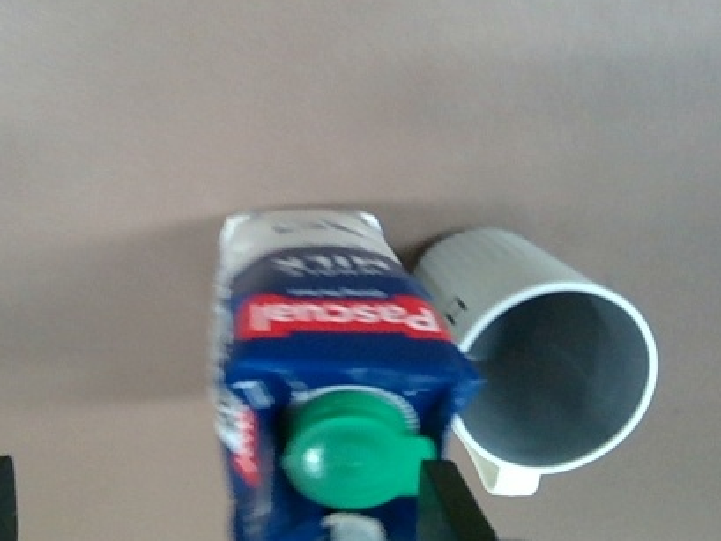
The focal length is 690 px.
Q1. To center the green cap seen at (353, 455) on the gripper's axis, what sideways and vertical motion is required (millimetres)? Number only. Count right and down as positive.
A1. [33, -12]

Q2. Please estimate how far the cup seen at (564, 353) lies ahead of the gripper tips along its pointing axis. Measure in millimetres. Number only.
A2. 159

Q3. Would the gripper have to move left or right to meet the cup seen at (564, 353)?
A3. right

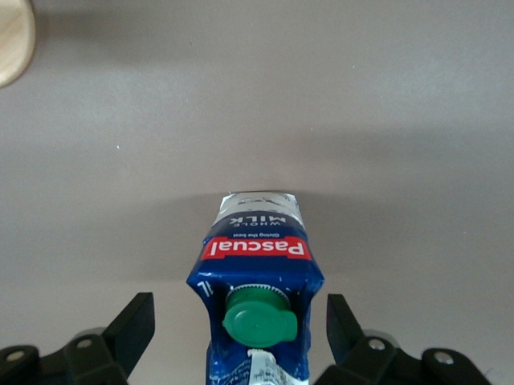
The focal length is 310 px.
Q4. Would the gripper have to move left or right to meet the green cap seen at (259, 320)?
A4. right

